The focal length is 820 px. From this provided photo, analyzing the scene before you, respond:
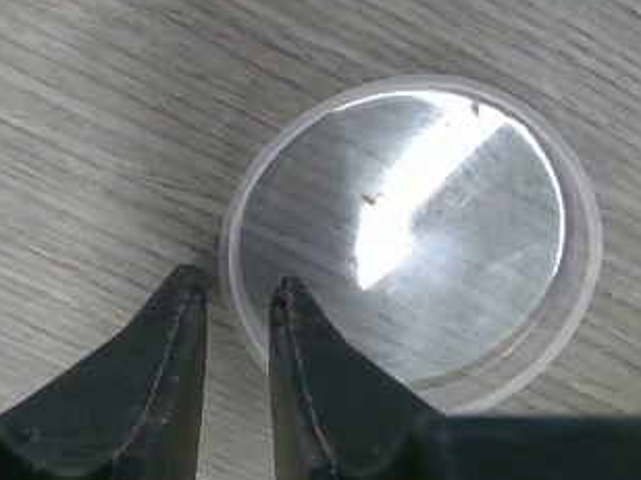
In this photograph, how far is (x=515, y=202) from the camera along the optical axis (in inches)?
5.95

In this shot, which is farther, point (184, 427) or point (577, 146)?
point (577, 146)

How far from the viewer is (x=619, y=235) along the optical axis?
15.5 cm

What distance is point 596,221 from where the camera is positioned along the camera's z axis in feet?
0.504

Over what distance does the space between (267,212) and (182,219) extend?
16mm

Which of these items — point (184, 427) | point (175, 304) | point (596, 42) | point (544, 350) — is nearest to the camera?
point (184, 427)

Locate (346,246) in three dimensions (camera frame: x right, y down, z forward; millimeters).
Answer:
(5, 1, 151)

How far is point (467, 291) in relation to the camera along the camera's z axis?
0.157 meters

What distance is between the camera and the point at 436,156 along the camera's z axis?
0.481 feet

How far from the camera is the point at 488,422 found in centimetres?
3.6

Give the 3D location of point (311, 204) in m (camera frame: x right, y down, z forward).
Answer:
(-0.002, -0.007, 0.148)

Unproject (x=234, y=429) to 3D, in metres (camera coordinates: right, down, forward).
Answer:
(-0.017, 0.038, 0.164)

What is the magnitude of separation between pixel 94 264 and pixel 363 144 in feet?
0.177

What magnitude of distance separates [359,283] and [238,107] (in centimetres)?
4.0

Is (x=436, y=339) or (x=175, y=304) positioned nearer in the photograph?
(x=175, y=304)

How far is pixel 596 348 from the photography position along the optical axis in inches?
6.42

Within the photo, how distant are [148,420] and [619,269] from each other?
10.7 cm

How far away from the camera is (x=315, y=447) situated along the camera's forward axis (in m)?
0.072

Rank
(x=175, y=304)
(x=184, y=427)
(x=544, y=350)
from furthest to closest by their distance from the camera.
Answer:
(x=544, y=350) > (x=175, y=304) > (x=184, y=427)

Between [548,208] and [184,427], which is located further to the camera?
[548,208]

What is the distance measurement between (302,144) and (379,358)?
45mm

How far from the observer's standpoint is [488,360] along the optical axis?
16.2 centimetres

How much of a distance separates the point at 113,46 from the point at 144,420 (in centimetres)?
7.7
